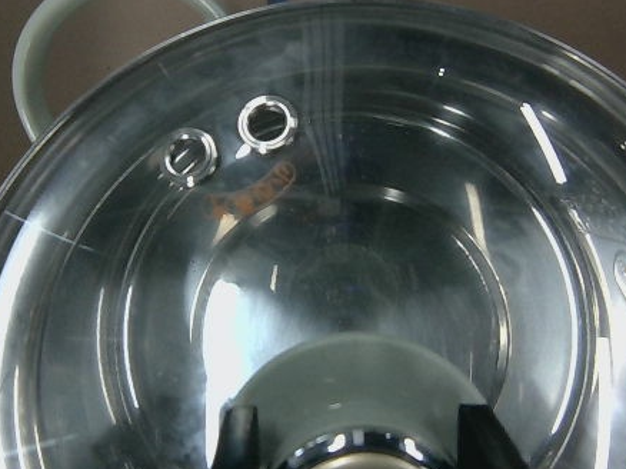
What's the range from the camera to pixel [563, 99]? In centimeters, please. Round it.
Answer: Somewhere near 18 cm.
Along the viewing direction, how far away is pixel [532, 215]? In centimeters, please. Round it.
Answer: Around 23 cm.
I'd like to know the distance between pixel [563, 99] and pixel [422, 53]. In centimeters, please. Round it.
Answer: Just about 4 cm.
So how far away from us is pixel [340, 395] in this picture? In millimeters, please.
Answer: Roughly 155 mm.
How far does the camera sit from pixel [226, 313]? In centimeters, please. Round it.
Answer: 24 cm, roughly.
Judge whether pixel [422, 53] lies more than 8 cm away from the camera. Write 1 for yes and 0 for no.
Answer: 1
